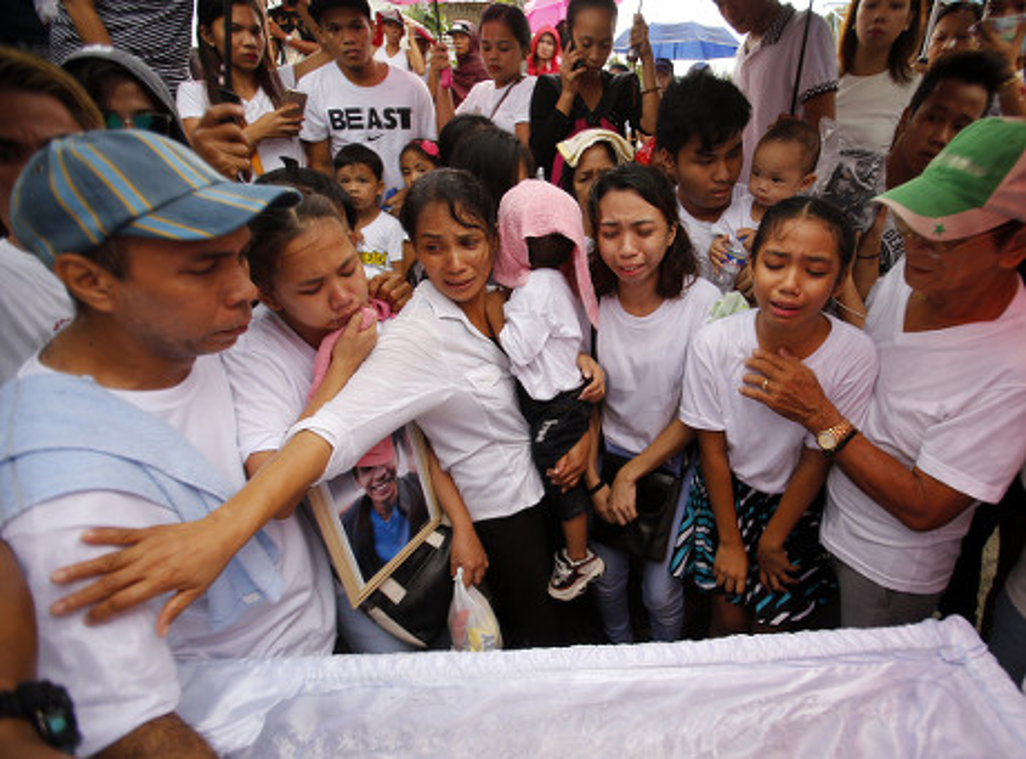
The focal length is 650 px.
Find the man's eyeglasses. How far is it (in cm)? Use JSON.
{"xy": [937, 244], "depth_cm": 91.7}
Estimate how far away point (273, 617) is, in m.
0.904
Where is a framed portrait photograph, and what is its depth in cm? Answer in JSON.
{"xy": [378, 512], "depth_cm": 102.6}
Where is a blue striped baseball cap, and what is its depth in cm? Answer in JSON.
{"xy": [128, 193], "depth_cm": 68.2}
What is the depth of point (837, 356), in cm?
107.6
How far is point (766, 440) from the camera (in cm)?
115.2
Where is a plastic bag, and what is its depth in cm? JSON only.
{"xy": [848, 175], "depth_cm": 128.7}
